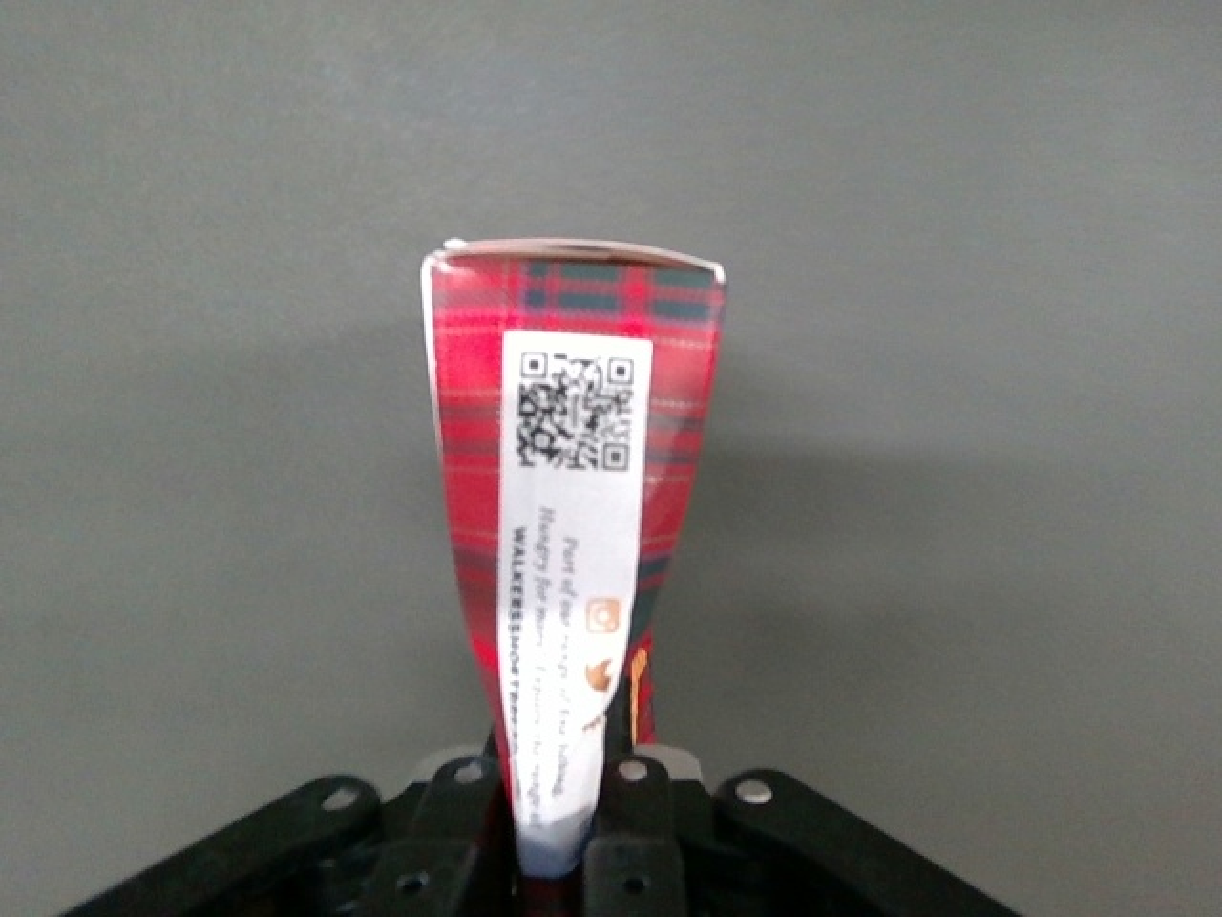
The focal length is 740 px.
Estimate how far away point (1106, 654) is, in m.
0.281
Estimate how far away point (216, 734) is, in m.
0.271
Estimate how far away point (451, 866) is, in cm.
8.8
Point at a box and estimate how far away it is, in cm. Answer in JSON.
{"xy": [573, 442], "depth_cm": 9.6}
